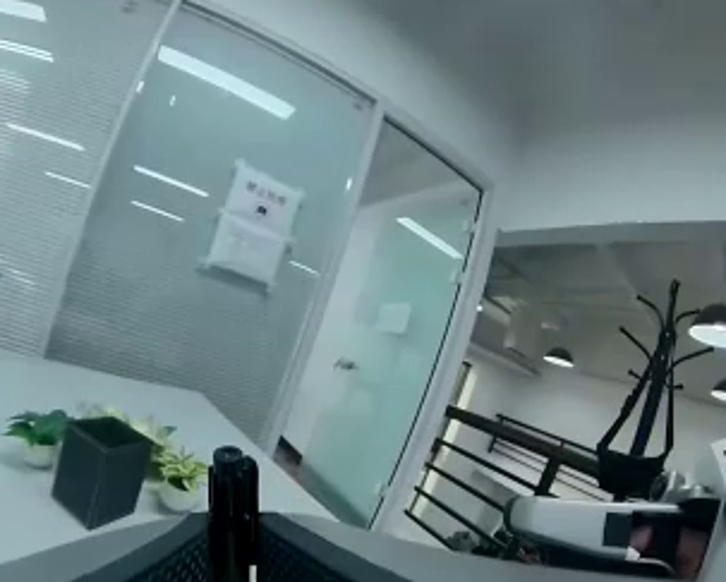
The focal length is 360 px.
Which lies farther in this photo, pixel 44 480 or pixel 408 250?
pixel 408 250

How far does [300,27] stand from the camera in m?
1.723

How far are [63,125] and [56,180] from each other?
242 millimetres

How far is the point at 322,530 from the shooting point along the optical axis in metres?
0.086

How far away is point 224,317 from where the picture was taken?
146.8 cm

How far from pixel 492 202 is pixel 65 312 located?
8.330 feet

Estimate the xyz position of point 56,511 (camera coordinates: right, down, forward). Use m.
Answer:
(-0.370, 0.284, 0.293)

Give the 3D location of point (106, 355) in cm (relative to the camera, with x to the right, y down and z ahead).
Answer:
(-99.7, 24.7, 116.4)

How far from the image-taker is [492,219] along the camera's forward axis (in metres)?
2.504

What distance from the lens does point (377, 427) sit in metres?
2.365

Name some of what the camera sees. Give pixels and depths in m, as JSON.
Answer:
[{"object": "pen holder", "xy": [99, 465], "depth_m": 0.315}, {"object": "black marker", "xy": [231, 578], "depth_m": 0.085}]

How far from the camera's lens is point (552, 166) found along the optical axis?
8.145ft

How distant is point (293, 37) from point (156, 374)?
5.924 feet

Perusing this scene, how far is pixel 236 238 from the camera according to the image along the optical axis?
149.1 centimetres

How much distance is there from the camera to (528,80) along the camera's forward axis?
8.866 feet

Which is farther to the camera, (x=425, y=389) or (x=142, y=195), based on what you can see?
(x=425, y=389)

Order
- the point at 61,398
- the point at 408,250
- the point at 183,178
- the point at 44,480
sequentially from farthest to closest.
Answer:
the point at 408,250, the point at 183,178, the point at 61,398, the point at 44,480

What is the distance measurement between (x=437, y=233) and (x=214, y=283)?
1600 mm
